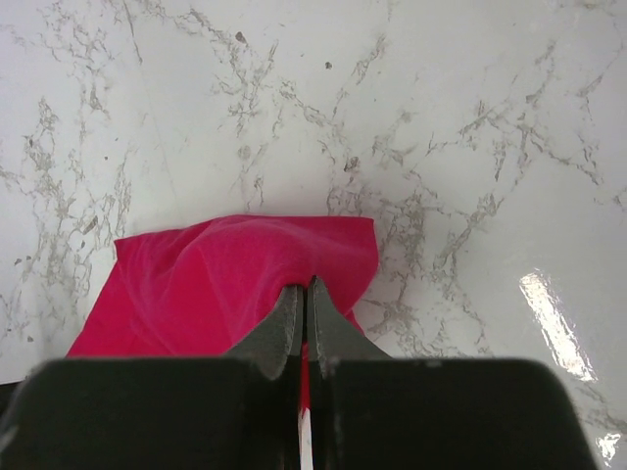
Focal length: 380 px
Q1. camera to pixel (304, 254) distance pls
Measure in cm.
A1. 17.7 centimeters

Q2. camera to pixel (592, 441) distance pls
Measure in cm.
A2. 20.8 centimeters

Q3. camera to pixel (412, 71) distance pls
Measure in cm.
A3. 26.9 centimeters

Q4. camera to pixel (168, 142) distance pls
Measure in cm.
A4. 35.7 centimeters

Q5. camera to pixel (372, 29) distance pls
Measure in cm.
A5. 28.4 centimeters

